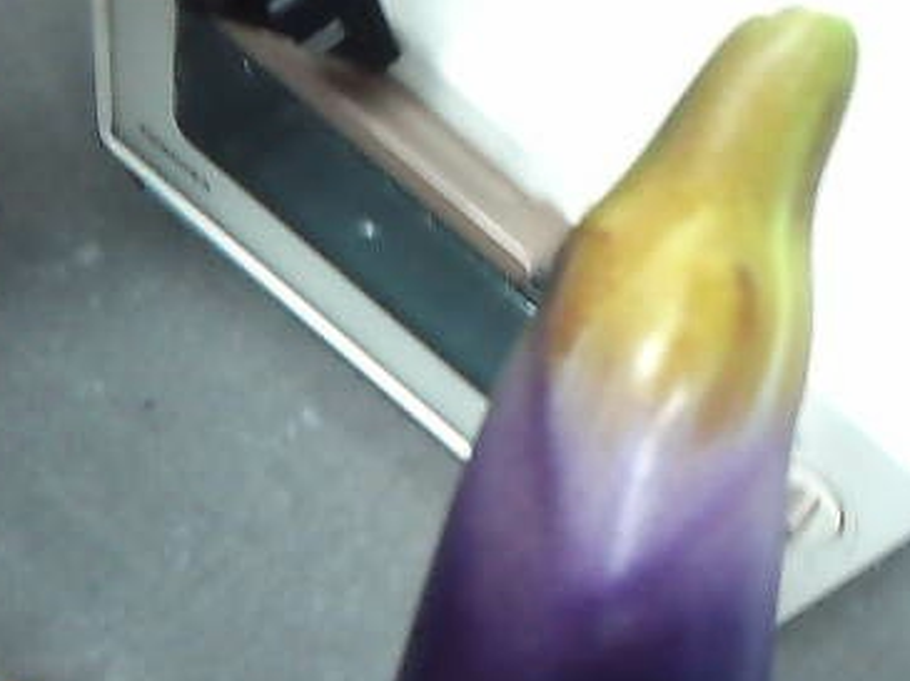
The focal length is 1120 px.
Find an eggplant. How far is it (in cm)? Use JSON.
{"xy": [612, 664], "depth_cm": 8.7}
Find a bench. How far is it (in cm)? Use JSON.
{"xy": [3, 487], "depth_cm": 45.4}
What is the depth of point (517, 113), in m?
0.342
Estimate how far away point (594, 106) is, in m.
0.352
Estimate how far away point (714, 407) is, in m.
0.092
